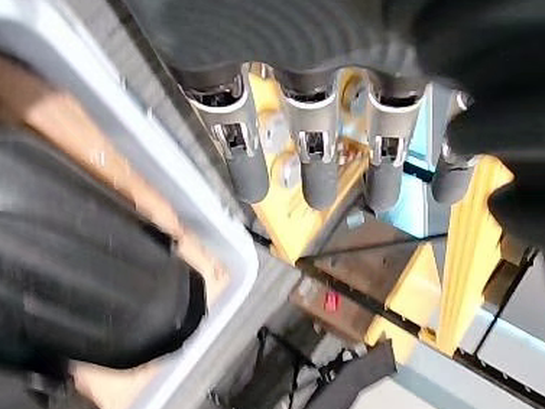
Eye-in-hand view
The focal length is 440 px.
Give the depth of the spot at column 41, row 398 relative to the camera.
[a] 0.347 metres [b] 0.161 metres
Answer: a
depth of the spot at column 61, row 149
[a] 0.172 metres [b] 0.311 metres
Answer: b
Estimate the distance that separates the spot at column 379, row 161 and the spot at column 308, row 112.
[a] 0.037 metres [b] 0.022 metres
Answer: a
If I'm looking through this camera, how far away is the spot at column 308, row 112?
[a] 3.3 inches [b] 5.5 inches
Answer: b
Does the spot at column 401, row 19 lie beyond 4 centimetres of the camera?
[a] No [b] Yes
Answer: b
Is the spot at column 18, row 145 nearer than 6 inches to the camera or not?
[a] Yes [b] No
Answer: b
